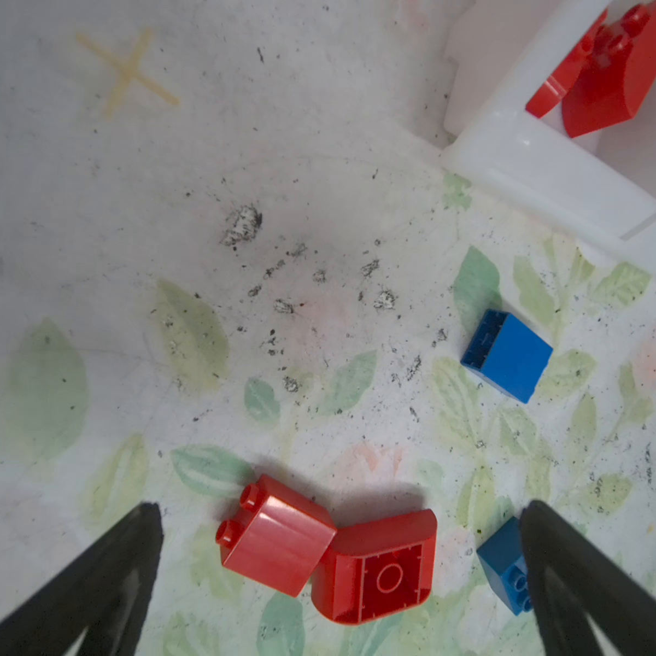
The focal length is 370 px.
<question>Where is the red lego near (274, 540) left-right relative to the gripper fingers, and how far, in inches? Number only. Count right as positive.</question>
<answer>-1.1</answer>
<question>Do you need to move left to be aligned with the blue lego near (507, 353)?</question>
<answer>no</answer>
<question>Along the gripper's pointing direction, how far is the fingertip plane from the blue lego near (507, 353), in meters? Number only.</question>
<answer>0.091</answer>
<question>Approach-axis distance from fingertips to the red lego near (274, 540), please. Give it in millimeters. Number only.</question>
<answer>31</answer>
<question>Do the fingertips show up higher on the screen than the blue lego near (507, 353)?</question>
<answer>no</answer>
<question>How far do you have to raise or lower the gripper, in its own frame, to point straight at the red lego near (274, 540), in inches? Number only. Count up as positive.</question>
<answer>-2.1</answer>
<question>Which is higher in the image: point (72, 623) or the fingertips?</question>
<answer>the fingertips</answer>
